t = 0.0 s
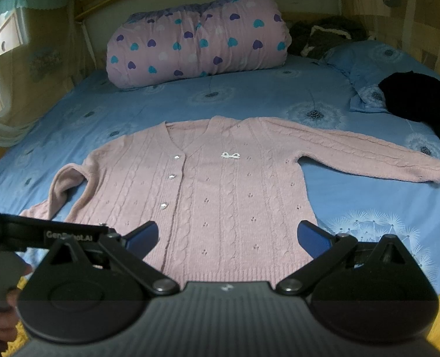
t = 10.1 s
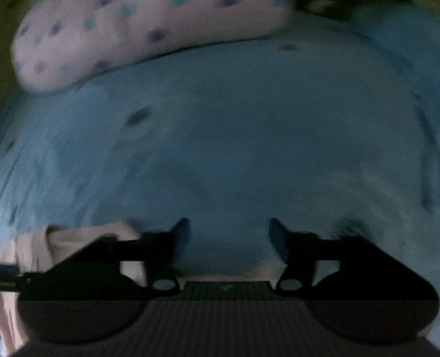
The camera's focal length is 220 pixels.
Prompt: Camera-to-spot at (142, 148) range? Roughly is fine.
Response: Approx. 325 millimeters

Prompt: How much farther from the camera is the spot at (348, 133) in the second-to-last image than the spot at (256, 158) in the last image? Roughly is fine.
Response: 139 millimeters

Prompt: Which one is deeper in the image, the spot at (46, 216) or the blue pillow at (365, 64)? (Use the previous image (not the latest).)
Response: The blue pillow at (365, 64)

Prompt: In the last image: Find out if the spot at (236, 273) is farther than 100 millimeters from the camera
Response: Yes

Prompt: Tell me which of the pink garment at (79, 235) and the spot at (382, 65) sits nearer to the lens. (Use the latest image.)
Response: The pink garment at (79, 235)

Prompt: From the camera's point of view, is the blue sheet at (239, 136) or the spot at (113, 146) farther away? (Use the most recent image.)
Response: The spot at (113, 146)

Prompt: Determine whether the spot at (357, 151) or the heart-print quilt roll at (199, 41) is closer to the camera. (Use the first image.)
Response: The spot at (357, 151)

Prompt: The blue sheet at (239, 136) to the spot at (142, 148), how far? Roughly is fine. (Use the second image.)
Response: Approx. 153 millimeters

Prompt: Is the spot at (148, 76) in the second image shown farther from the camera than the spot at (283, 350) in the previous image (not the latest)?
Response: Yes

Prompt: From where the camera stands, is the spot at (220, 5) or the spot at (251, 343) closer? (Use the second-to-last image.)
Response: The spot at (251, 343)

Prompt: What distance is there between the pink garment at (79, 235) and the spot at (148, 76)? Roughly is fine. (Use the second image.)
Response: Approx. 371 millimeters

